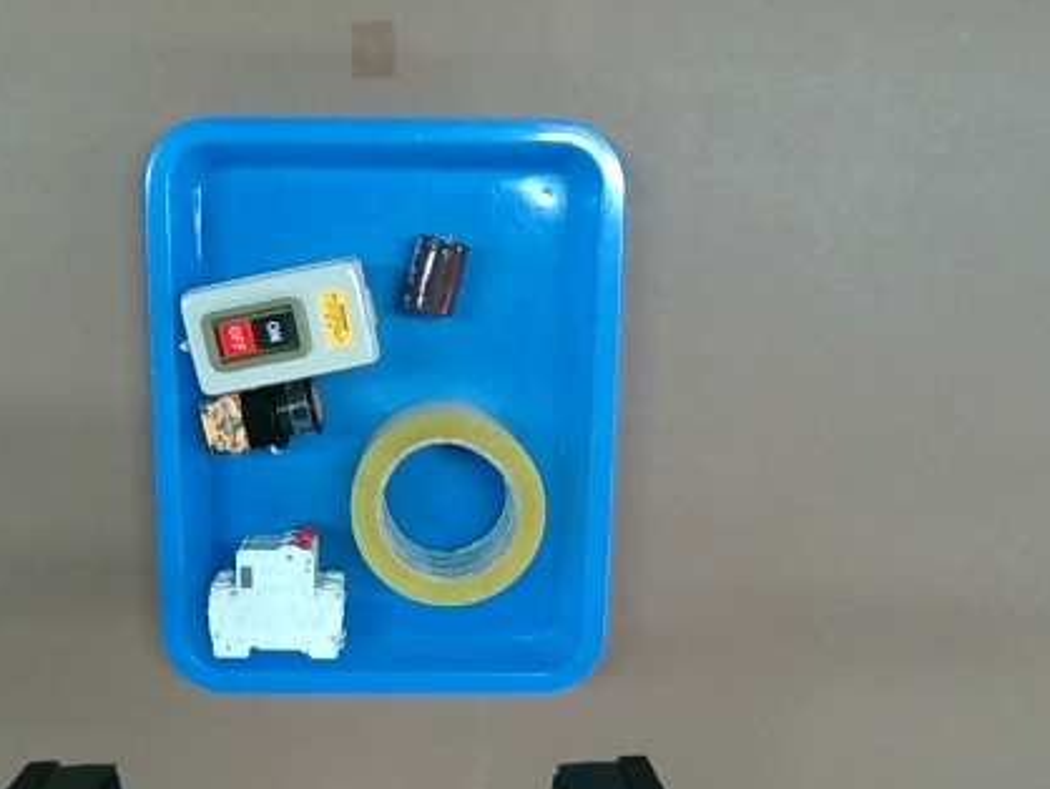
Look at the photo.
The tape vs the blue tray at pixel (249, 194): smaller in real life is the tape.
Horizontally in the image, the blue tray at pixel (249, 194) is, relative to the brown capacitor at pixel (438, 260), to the left.
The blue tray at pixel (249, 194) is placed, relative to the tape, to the left in this shot.
